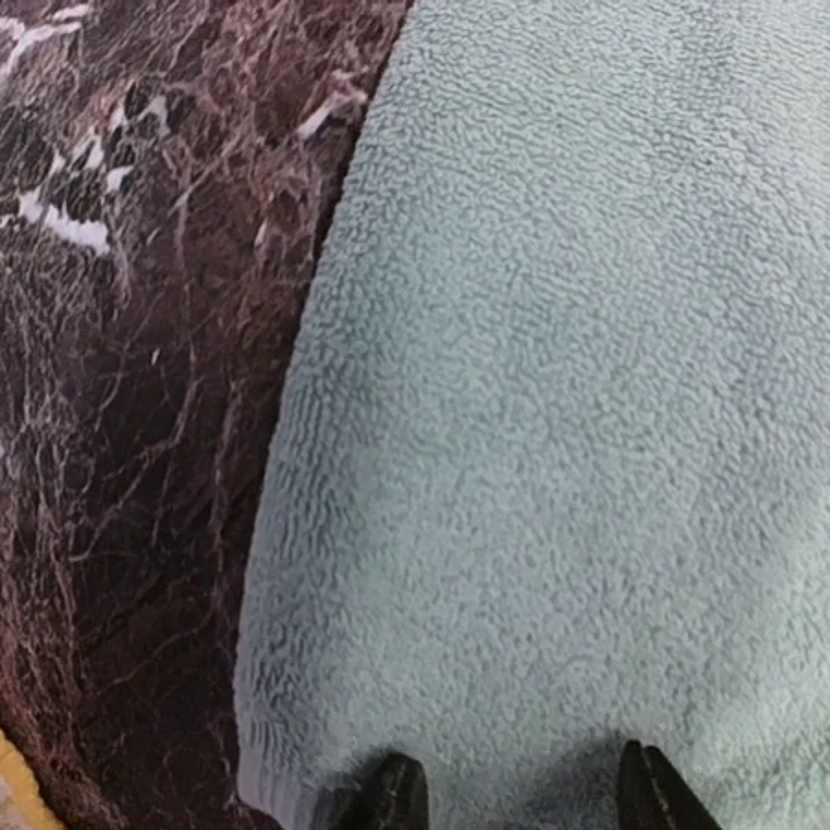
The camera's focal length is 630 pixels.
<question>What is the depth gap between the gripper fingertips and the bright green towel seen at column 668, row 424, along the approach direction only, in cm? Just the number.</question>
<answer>2.7</answer>
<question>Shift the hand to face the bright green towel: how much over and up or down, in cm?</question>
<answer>right: 2.2, up: 5.0</answer>
